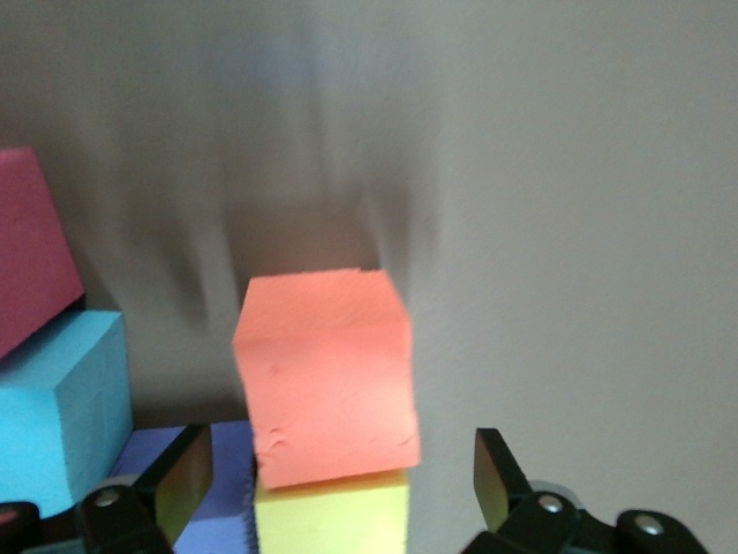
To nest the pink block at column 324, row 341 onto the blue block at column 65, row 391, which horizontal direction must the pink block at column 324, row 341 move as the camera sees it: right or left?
left

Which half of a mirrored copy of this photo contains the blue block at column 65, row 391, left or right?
right

